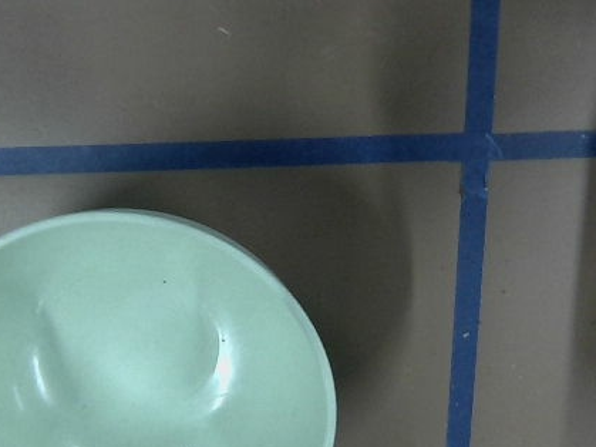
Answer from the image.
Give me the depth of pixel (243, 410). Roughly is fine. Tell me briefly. Somewhere near 10 inches.
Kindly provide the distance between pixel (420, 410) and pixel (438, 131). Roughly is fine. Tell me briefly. Around 4 inches, point to point.
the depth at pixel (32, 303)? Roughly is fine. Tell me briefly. Somewhere near 9 inches.
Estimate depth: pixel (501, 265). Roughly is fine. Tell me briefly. Somewhere near 10 inches.
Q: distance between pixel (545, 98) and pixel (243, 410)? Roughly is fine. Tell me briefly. Estimated: 6 inches.
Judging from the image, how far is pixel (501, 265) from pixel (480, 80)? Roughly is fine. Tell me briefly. Roughly 3 inches.
